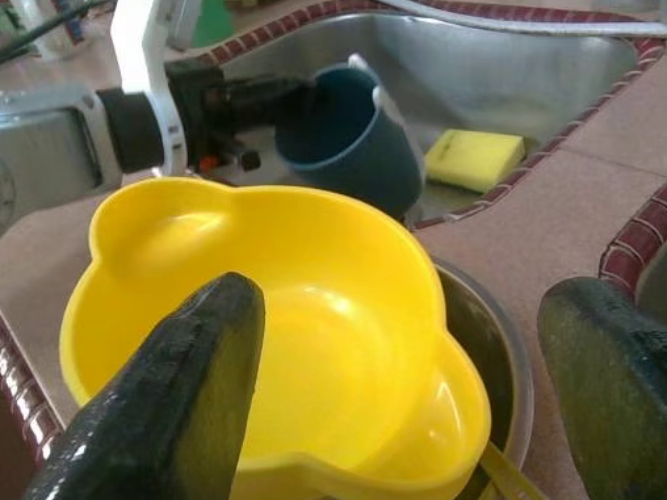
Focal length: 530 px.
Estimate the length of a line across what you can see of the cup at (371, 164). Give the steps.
Real span ≈ 9.8 cm
Edges: (315, 101), (409, 208)
Span in pixels = √((409 - 315)² + (208 - 101)²) = 142 px
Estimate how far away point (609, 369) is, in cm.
7.4
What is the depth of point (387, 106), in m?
0.328
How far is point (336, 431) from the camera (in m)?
0.171
